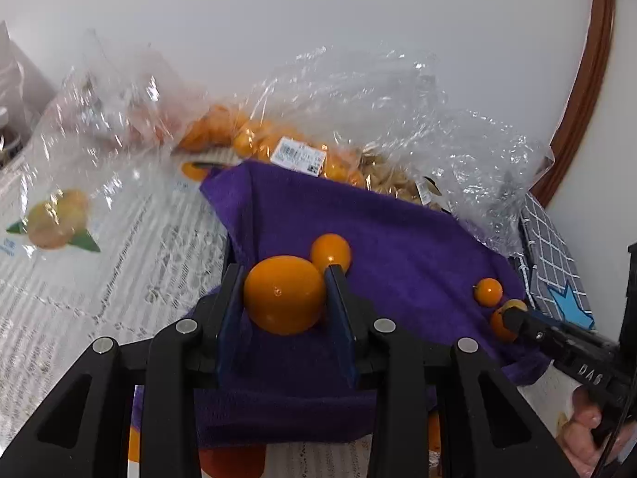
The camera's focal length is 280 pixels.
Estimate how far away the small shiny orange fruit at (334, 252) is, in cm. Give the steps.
True span: about 3.1 cm
Endpoints: (310, 254), (350, 252)
Apparent span = sqrt((350 - 310)^2 + (254 - 252)^2) = 40 px
Depth = focal length * true span / apparent span = 280 * 3.1 / 40 = 21.7 cm
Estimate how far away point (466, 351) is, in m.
0.060
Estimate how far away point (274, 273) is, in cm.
10.3
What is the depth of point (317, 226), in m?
0.265
